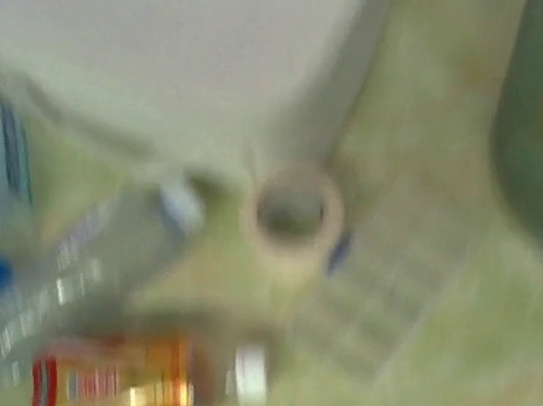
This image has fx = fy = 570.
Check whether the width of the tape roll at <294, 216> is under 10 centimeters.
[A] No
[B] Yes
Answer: [B] Yes
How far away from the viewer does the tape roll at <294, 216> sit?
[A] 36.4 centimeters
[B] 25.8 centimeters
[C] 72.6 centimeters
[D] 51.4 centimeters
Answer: [A] 36.4 centimeters
